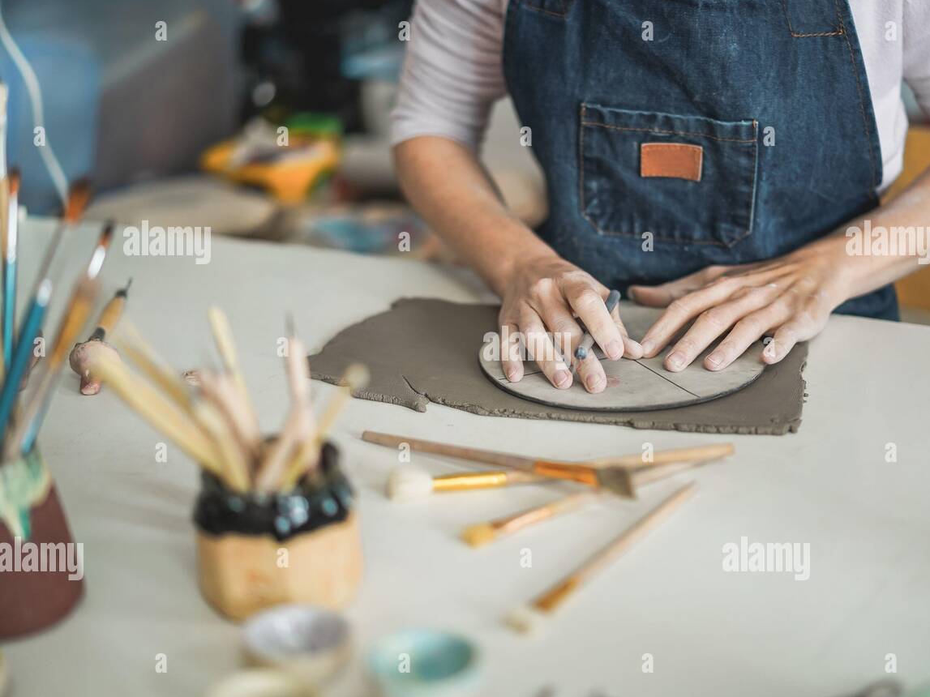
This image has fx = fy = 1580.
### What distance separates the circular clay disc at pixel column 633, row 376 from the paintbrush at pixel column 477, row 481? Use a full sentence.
As the crow flies, the circular clay disc at pixel column 633, row 376 to the paintbrush at pixel column 477, row 481 is 20.1cm.

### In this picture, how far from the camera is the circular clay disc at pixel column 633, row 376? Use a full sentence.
The distance from the camera to the circular clay disc at pixel column 633, row 376 is 116.8cm.

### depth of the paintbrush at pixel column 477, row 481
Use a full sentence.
The distance from the camera to the paintbrush at pixel column 477, row 481 is 101.4cm.

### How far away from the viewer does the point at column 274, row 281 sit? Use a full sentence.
In this image, the depth of the point at column 274, row 281 is roughly 140.2cm.

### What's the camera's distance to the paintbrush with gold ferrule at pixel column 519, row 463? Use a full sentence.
Seen from the camera, the paintbrush with gold ferrule at pixel column 519, row 463 lies at a depth of 102.8cm.

